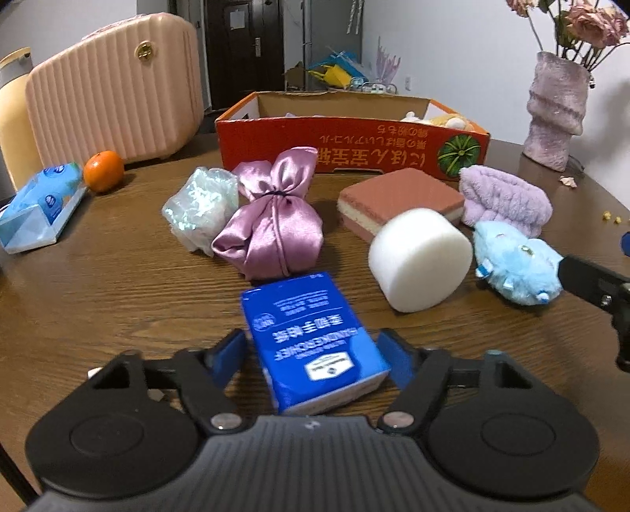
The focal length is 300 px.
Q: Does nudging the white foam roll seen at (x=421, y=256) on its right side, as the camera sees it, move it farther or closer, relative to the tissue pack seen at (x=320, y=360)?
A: Closer
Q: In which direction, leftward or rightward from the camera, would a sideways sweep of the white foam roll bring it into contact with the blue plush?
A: Rightward
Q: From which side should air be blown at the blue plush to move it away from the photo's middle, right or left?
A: Left
